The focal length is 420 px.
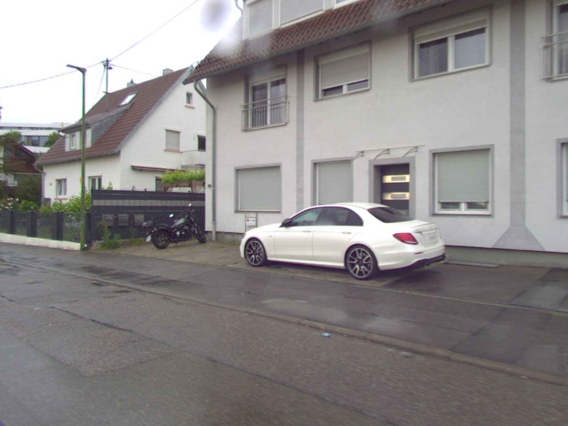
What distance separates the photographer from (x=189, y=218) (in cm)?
1484

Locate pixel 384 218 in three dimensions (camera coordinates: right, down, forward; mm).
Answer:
(1911, 109, 7819)

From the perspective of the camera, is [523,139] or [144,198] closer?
[523,139]

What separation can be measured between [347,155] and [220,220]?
593cm

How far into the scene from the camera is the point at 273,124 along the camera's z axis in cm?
1363

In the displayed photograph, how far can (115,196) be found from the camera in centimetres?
1539

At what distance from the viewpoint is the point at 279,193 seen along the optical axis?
1376 cm

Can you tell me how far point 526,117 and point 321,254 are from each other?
5.24m

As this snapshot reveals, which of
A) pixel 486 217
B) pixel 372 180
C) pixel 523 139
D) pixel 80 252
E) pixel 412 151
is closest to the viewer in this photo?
pixel 523 139

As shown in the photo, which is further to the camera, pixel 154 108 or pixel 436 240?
pixel 154 108

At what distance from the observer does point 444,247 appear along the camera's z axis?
318 inches

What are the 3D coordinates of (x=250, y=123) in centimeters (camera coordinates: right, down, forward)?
(-117, -306, 1464)

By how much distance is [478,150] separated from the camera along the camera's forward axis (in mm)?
9486

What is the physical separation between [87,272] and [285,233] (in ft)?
28.9

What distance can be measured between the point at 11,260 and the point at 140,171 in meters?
10.2

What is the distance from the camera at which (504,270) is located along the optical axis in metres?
8.99

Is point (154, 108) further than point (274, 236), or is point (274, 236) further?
point (154, 108)

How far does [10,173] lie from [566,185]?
149 feet

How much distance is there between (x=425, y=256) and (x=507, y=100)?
4106 millimetres

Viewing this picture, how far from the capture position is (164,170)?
19558 mm

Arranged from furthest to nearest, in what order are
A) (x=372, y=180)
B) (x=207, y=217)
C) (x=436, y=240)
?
(x=207, y=217) > (x=372, y=180) > (x=436, y=240)

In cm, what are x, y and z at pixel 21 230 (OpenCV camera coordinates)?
(-1371, 86, 2246)

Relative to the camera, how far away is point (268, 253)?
31.6 ft
